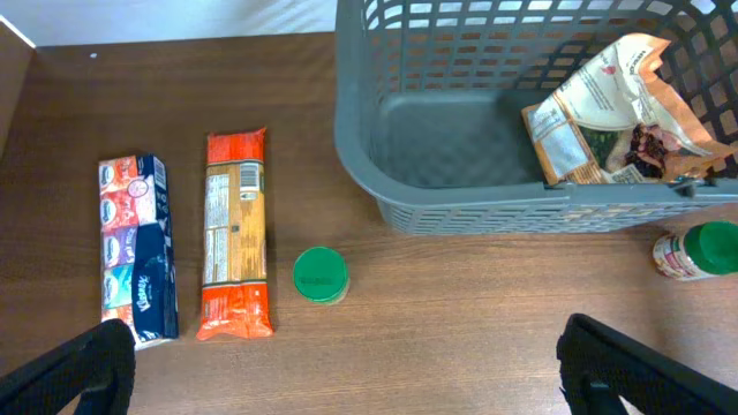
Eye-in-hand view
The jar — how wide is it in reality? Tell me briefly.
The true width of the jar is 67 mm.
The table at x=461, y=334 is how far from the camera? Answer in a sentence.
In this image, the depth of the table is roughly 506 mm.
Give me the width of the long packet, please. Tell me briefly.
For the long packet, the width is 86 mm.
What's the real length of the long packet, longest dimension? Tell me briefly.
Along its longest axis, the long packet measures 295 mm.
How far is the snack bag at x=611, y=110 from the tissue pack at x=138, y=247? Answer in a sentence.
The straight-line distance between the snack bag and the tissue pack is 627 mm.
please estimate depth for the jar
Tell me briefly.
The jar is at a depth of 449 mm.
